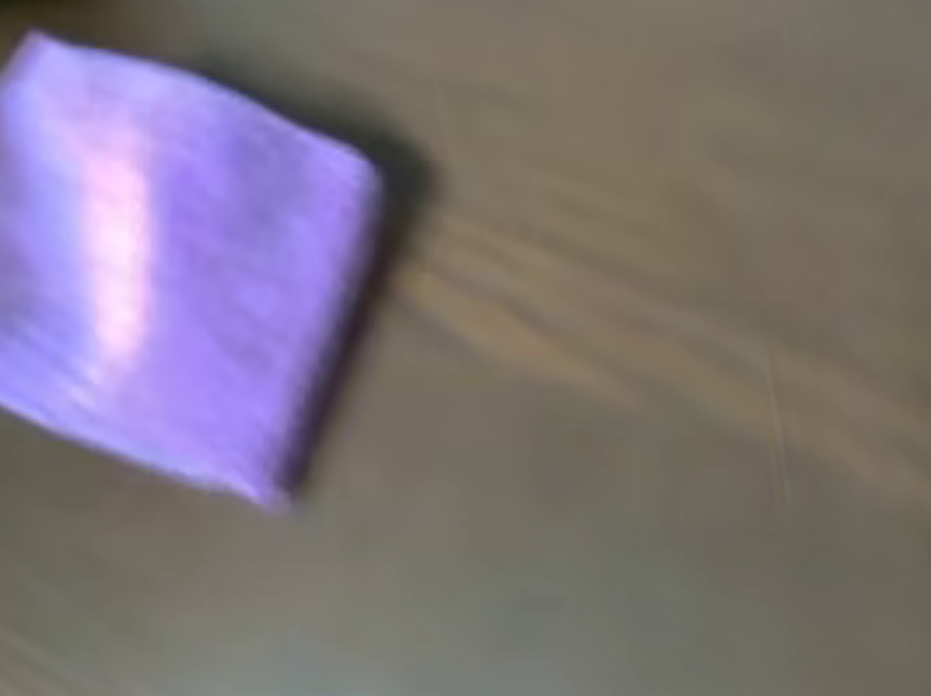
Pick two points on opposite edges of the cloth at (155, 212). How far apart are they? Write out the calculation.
Real size ≈ 12.0 cm
Edge pixels: (72, 439), (204, 81)
Size in the image = sqrt((204 - 72)^2 + (439 - 81)^2) = 382 px
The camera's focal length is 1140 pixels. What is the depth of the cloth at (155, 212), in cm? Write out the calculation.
Distance from the camera = focal length * real size / size in the image = 1140 * 12.0 / 382 = 35.8 cm
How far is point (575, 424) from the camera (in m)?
0.359
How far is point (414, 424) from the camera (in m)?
0.371
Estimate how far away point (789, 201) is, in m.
0.371
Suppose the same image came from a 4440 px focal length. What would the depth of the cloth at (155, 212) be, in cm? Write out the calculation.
Distance from the camera = focal length * real size / size in the image = 4440 * 12.0 / 382 = 139.5 cm
